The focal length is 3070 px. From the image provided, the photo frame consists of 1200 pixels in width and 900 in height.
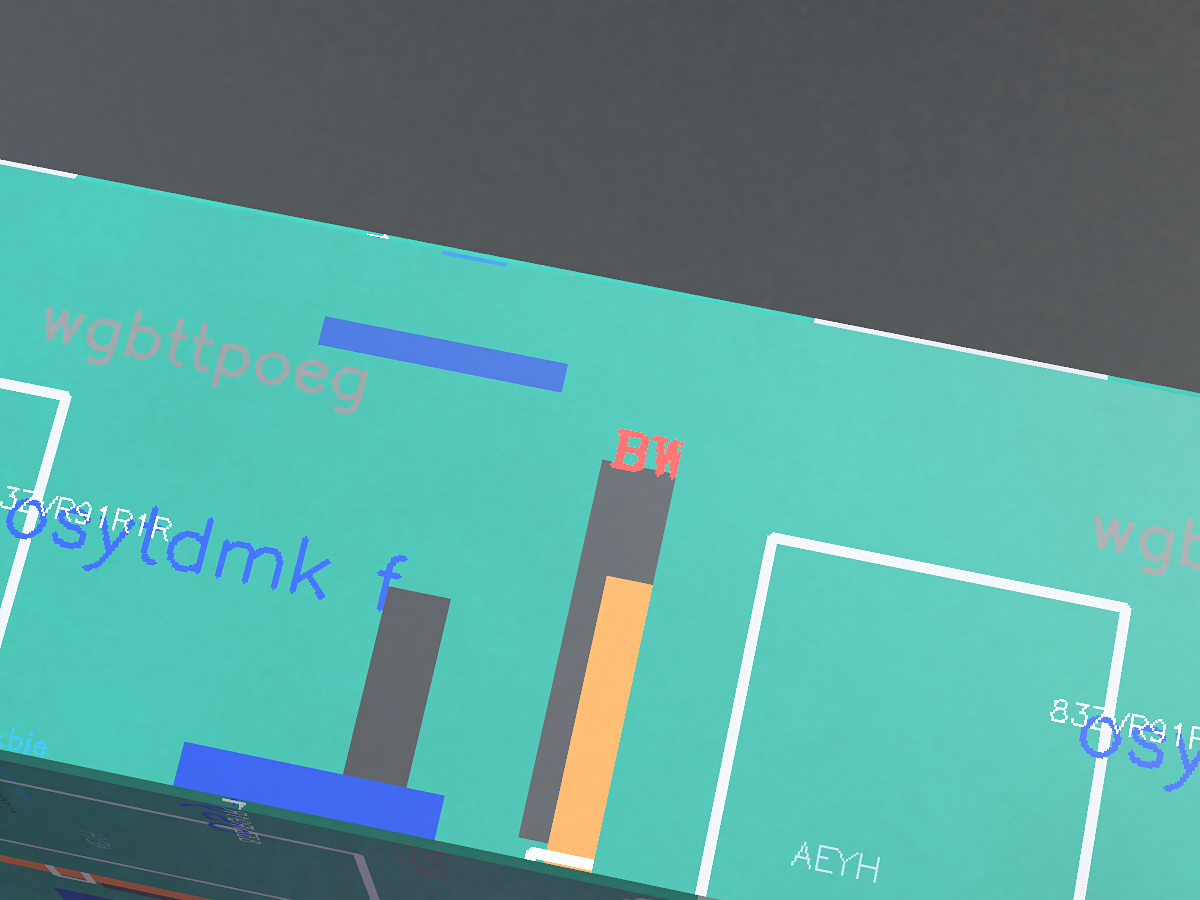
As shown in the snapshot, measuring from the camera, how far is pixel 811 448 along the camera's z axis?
0.29 m

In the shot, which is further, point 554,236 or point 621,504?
point 554,236

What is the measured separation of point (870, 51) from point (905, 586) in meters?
0.35

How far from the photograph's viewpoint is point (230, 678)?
0.28m

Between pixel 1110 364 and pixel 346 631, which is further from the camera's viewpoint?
pixel 1110 364

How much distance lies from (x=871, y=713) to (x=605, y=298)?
0.157 ft

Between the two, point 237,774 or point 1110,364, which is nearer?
point 237,774

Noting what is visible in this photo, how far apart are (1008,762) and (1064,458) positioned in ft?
0.10

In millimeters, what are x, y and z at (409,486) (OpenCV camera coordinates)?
(-18, 3, 289)

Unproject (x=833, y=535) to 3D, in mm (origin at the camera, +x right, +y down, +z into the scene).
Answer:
(22, 8, 288)

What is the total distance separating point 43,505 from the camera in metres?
0.29

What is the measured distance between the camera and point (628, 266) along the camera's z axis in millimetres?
606

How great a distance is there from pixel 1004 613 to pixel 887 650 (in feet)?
0.04

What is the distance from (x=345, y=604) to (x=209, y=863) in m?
0.04

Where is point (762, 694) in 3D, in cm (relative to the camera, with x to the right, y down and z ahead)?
(1.5, 2.3, 28.3)

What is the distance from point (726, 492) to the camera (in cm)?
28.9

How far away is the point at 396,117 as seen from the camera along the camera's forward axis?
617 mm

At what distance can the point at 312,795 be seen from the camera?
0.917 feet

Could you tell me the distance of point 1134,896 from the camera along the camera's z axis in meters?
0.28

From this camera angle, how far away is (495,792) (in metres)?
0.28
